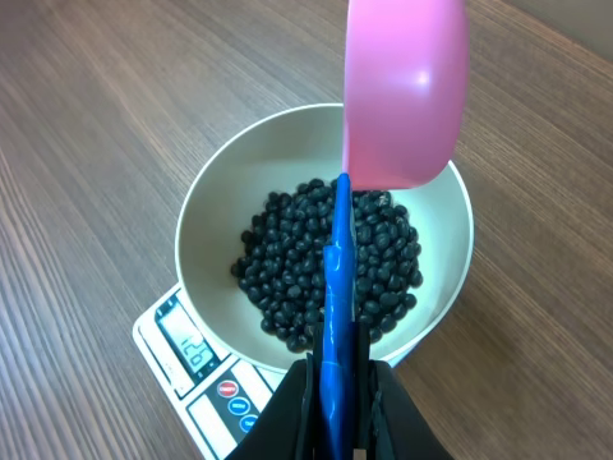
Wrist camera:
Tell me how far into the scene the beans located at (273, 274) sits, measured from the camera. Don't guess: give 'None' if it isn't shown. about 0.278 m
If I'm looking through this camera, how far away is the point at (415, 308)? about 0.256 m
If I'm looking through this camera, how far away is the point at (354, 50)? about 0.122 m
